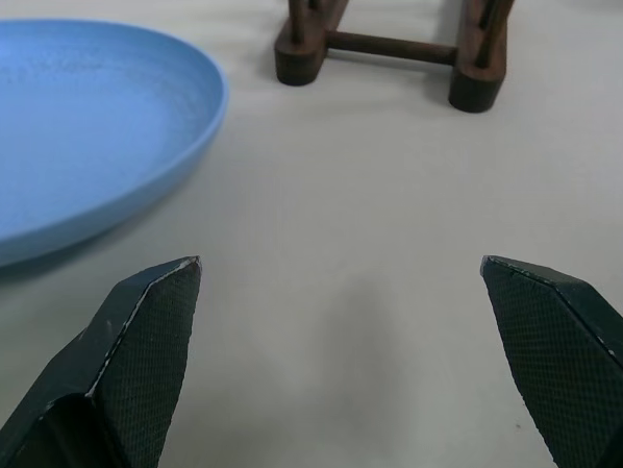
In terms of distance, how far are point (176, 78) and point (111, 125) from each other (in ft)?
0.14

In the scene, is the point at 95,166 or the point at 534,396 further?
the point at 95,166

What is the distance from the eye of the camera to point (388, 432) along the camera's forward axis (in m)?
0.12

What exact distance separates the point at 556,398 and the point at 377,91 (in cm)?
18.6

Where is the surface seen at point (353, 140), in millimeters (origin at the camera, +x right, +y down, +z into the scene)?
(20, -46, 201)

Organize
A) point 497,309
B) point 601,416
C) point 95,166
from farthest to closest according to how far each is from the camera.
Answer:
point 95,166
point 497,309
point 601,416

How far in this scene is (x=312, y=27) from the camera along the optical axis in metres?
0.23

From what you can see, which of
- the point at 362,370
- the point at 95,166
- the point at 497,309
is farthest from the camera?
the point at 95,166

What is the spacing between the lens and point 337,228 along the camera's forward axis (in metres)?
0.17

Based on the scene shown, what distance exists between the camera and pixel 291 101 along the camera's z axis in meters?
0.22

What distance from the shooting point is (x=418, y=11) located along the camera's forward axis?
278mm

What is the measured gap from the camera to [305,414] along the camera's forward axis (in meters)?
0.12

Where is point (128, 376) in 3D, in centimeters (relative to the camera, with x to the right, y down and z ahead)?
(-2.9, 2.3, 6.4)

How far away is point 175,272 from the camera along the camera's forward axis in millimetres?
86

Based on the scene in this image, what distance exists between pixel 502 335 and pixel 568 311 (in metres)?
0.03

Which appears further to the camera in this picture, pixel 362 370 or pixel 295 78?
pixel 295 78

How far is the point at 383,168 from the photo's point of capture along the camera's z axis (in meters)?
0.19

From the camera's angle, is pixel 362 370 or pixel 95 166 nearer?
pixel 362 370

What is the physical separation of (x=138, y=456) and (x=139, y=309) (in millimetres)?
23

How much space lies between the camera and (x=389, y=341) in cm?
13.3

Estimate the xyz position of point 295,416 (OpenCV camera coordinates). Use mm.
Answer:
(-5, 52, 117)

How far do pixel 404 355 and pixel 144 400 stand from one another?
8.5cm

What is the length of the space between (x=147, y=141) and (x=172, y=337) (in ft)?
0.45
